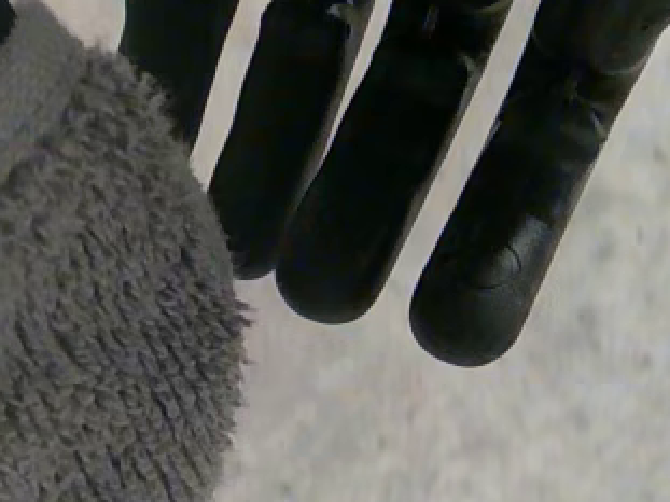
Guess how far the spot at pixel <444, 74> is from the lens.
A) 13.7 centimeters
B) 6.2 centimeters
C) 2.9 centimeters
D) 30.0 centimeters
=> A)
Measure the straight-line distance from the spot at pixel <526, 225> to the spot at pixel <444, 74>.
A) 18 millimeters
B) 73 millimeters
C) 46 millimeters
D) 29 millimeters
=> D)
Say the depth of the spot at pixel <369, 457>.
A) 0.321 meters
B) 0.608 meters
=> B)
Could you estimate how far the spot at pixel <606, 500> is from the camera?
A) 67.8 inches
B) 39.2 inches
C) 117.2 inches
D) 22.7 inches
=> D)
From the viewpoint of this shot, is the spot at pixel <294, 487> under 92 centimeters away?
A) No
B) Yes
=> B)
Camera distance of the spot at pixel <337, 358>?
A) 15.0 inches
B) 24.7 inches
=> B)
